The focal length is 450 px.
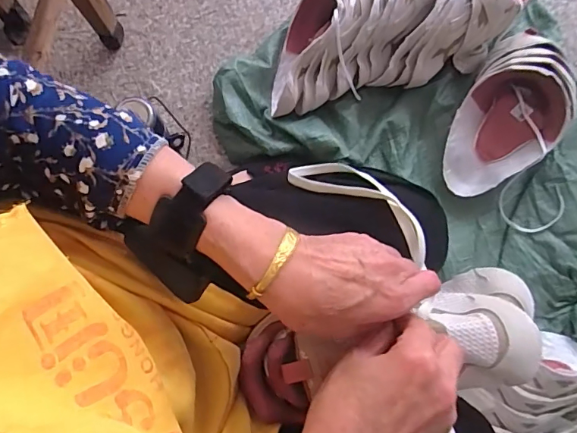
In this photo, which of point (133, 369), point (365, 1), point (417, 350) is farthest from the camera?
point (365, 1)

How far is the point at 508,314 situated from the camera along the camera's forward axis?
0.378 m

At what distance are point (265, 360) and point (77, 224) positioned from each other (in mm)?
194

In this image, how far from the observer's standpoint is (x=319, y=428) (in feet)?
0.939

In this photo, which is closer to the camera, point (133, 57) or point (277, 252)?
point (277, 252)

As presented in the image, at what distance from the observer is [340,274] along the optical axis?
1.012 feet

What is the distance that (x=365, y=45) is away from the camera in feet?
2.586

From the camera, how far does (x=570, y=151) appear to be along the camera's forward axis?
2.740 ft

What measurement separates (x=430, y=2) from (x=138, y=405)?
2.542ft

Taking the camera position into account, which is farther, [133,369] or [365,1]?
[365,1]

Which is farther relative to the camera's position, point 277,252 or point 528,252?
point 528,252

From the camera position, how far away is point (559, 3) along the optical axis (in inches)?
37.31

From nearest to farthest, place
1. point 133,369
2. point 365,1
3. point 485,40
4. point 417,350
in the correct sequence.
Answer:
1. point 133,369
2. point 417,350
3. point 365,1
4. point 485,40

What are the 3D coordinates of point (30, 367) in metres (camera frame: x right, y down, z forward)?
(-0.129, 0.075, 0.214)

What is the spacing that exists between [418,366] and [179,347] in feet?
0.543

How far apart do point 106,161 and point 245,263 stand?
0.359 ft

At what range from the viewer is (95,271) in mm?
316

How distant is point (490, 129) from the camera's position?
0.823 m

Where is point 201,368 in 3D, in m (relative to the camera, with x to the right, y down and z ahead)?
(-0.069, 0.119, 0.346)

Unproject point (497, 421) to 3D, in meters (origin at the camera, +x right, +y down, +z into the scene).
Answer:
(0.296, 0.293, 0.667)

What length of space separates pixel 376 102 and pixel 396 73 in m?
0.068

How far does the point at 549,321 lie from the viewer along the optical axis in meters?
0.815

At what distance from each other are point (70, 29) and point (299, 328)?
0.846m
